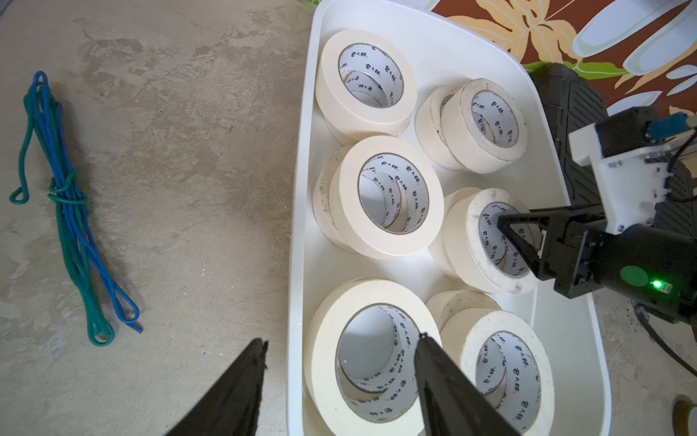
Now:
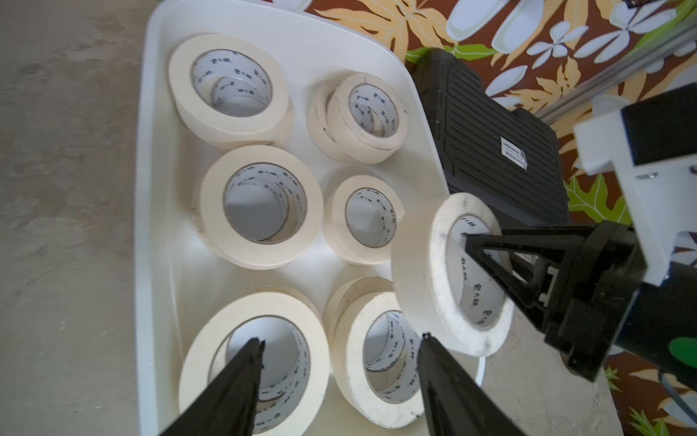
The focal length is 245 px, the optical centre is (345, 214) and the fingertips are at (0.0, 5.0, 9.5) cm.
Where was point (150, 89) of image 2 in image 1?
[312, 73]
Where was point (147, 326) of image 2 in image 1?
[300, 286]
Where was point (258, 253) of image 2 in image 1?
[383, 240]
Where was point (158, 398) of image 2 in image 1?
[302, 359]
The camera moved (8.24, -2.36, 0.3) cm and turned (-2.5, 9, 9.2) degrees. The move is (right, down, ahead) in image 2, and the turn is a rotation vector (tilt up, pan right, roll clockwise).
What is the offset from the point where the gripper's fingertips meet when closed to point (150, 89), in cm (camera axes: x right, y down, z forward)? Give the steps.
Same point in image 1: (312, 73)
Lens distortion: small
Without the rotation = (312, 73) rotated by (2.5, -9, -9.2) degrees = (245, 63)
Disparity in x = 245 − 150 = 95 px
Pixels from centre = 245 − 345 = -100 px
Depth = (focal length × move right − pixels from centre × move ahead) / disparity = (245 × 8.24 − (-100) × 0.3) / 95 = (2018.8 − (-30)) / 95 = 2048.8 / 95 = 21.6 cm
Right of the camera ≈ -17.3 cm
Down from the camera ≈ -10.3 cm
From the fingertips = (right, down, depth) − fingertips = (-17.3, -10.3, 21.6) − (0.0, 5.0, 9.5) = (-17.3, -15.3, 12.1) cm
Between the fingers? no
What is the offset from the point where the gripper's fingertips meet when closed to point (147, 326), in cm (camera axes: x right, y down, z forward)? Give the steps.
Same point in image 1: (300, 286)
Lens distortion: small
Without the rotation = (300, 286) rotated by (2.5, -9, -9.2) degrees = (272, 287)
Disparity in x = 272 − 147 = 125 px
Pixels from centre = 272 − 345 = -73 px
Depth = (focal length × move right − pixels from centre × move ahead) / disparity = (245 × 8.24 − (-73) × 0.3) / 125 = (2018.8 − (-21.9)) / 125 = 2040.7 / 125 = 16.3 cm
Right of the camera ≈ -13.3 cm
Down from the camera ≈ 7.0 cm
From the fingertips = (right, down, depth) − fingertips = (-13.3, 7.0, 16.3) − (0.0, 5.0, 9.5) = (-13.3, 2.0, 6.8) cm
Between the fingers? no
